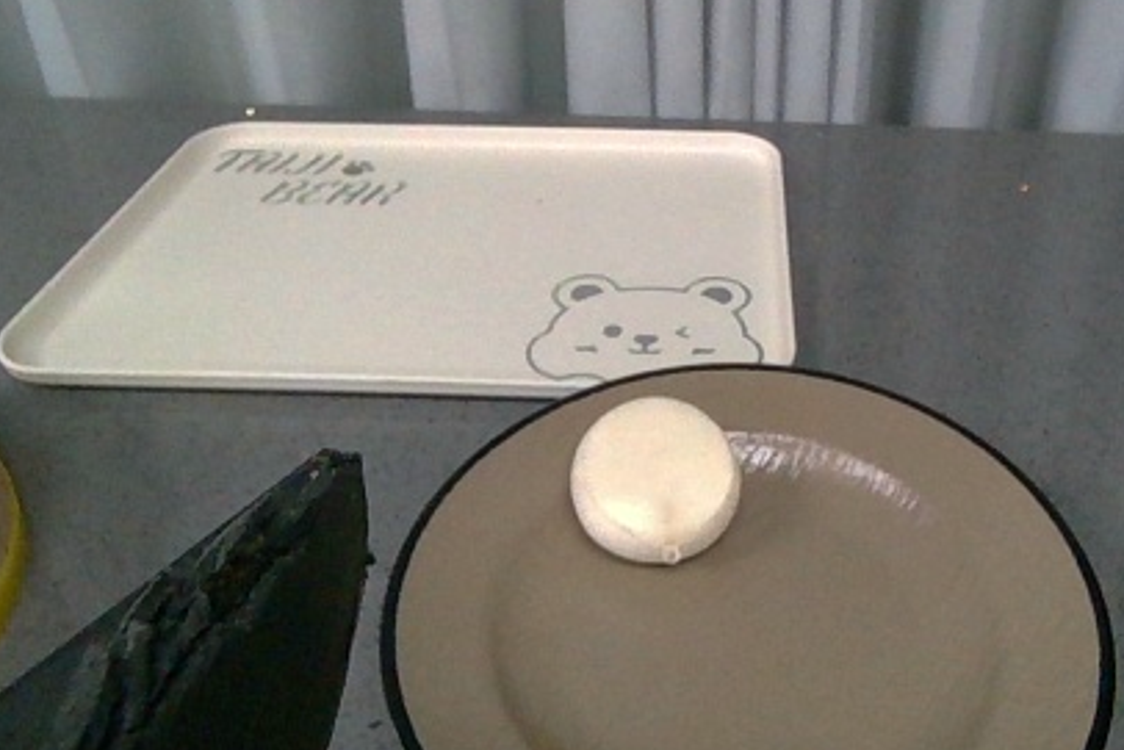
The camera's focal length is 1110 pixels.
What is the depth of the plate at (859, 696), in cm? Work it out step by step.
Actual span ≈ 22.1 cm
Edge pixels: (383, 629), (1108, 629)
Span in the image = 1108 - 383 = 725 px
Depth = focal length × actual span / span in the image = 1110 × 22.1 / 725 = 33.8 cm
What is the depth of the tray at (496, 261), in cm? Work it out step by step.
Actual span ≈ 37.8 cm
Edge pixels: (77, 252), (786, 267)
Span in the image = √((786 - 77)² + (267 - 252)²) = 709 px
Depth = focal length × actual span / span in the image = 1110 × 37.8 / 709 = 59.2 cm
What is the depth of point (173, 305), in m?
0.560
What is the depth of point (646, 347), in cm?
52.6
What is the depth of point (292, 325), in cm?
54.4
